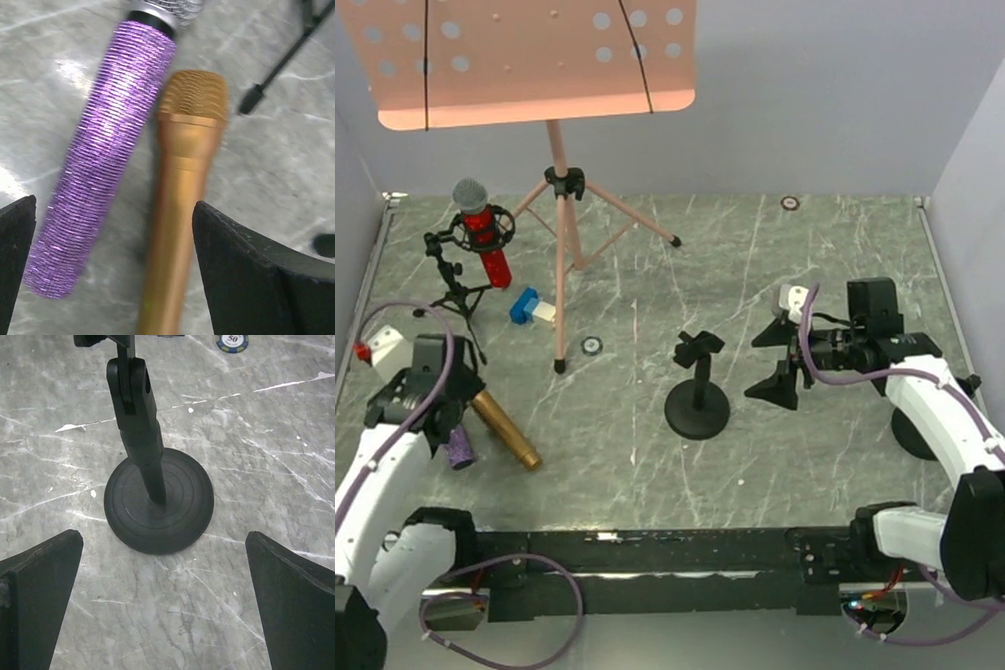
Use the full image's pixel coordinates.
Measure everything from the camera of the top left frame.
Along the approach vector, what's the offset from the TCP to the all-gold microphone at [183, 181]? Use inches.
1.4

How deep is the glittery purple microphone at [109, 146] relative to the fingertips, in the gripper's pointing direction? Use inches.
1.8

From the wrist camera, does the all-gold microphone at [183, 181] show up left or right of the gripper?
right

